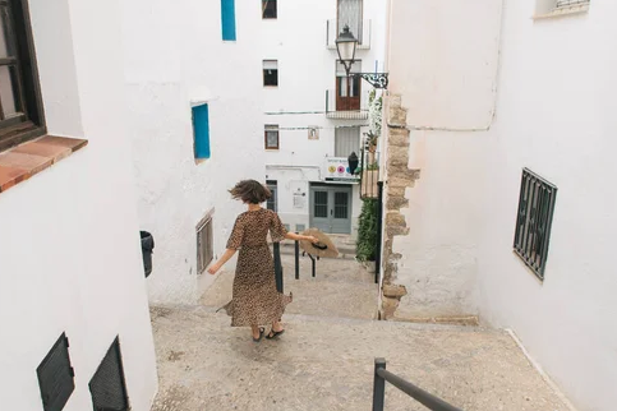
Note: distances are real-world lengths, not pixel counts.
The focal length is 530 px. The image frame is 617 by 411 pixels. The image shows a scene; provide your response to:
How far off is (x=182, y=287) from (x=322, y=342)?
10.1 ft

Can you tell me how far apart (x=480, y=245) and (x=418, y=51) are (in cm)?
235

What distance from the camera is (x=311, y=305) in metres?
8.25

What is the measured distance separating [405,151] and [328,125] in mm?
12928

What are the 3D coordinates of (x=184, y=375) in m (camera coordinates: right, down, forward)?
(-0.95, 1.31, 4.00)

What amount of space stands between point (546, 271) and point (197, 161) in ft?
18.7

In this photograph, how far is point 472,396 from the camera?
153 inches

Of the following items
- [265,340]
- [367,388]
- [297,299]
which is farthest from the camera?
[297,299]

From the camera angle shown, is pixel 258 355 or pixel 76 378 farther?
pixel 258 355

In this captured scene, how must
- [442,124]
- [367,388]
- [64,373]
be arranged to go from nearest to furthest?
[64,373] → [367,388] → [442,124]

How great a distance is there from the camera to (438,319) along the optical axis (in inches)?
260

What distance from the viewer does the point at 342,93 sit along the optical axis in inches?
730

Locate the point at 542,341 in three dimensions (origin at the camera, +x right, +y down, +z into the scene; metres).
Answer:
(1.90, 1.11, 4.33)

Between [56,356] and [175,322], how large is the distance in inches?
120

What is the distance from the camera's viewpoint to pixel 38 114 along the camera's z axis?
2382mm

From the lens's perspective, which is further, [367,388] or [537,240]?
[537,240]

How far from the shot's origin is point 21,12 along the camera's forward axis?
2.27m

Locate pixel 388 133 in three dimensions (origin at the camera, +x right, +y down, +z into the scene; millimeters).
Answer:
(927, -831, 6161)

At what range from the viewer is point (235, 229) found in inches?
163

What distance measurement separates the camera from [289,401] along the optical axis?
371 centimetres

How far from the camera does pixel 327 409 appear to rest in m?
3.65

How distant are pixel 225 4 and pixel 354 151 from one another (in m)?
9.98
